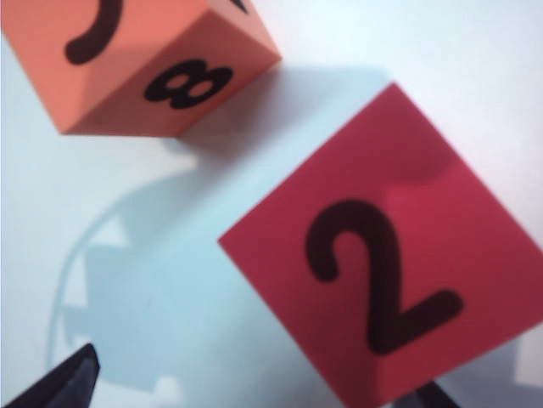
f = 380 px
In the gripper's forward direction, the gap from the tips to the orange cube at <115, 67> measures 26 mm.
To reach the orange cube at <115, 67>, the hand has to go left.
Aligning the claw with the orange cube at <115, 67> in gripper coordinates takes 27 mm left and 64 mm up.
